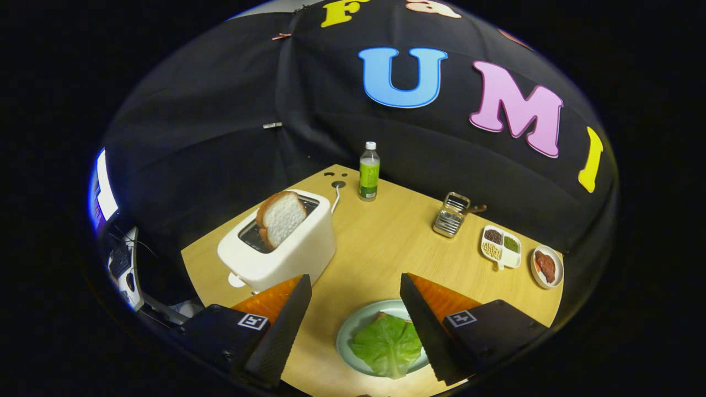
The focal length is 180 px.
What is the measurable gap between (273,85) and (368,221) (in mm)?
920

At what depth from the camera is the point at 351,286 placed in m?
0.341

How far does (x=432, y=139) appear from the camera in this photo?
1.860ft

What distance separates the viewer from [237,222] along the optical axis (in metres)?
0.489

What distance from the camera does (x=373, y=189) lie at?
588mm

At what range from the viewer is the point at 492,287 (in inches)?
12.17

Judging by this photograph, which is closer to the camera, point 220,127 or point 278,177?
point 220,127

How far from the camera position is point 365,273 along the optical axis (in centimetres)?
37.3

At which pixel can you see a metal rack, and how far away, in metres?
(451, 215), 0.457 metres

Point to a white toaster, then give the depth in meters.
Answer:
[284,251], 0.229 meters

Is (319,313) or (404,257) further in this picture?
(404,257)

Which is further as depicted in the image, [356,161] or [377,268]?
[356,161]

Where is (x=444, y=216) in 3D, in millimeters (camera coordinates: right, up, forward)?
(243, -36, 470)

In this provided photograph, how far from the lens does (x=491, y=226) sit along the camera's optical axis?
0.471 meters

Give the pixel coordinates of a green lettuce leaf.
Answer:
[387, 344]

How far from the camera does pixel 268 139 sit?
825 mm

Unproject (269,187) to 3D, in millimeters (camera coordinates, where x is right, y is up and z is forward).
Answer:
(-521, 122, 968)

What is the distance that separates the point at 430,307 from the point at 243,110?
99.3 centimetres

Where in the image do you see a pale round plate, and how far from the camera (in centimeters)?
(353, 325), 24.9 centimeters

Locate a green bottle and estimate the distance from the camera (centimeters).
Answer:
[369, 172], 54.5 centimeters

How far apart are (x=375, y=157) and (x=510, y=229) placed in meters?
0.636

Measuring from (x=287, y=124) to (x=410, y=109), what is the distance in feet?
2.088
